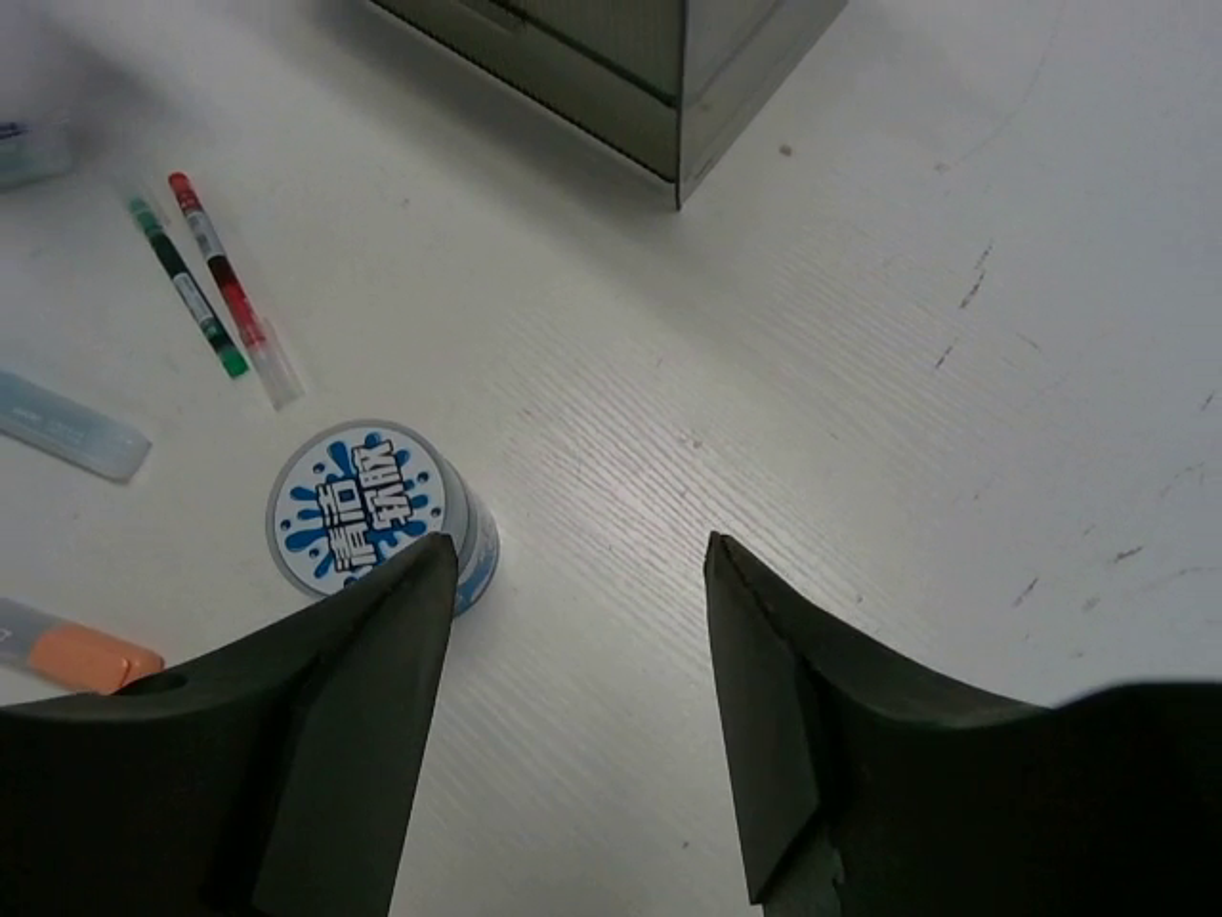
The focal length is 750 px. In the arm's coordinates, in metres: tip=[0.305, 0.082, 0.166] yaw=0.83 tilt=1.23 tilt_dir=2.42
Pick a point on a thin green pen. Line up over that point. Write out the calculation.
Thin green pen: pixel (197, 304)
Where the gripper would land: (616, 641)
Offset right in the picture ≈ -0.195 m
Offset up in the picture ≈ 0.152 m
Picture right, in the arm's axes = (cos(yaw), sin(yaw)) = (cos(0.83), sin(0.83)) = (0.675, 0.738)
Picture up, in the arm's axes = (-sin(yaw), cos(yaw)) = (-0.738, 0.675)
Move = offset right × picture right + offset up × picture up = -0.195 × (0.675, 0.738) + 0.152 × (-0.738, 0.675) = (-0.244, -0.041) m
New position = tip + move = (0.305, 0.082) + (-0.244, -0.041) = (0.061, 0.041) m
Length of the move = √((-0.244)² + (-0.041)²) = 0.247 m
Lined up to begin with (within 0.02 m)? 0.247 ≥ 0.02, so no
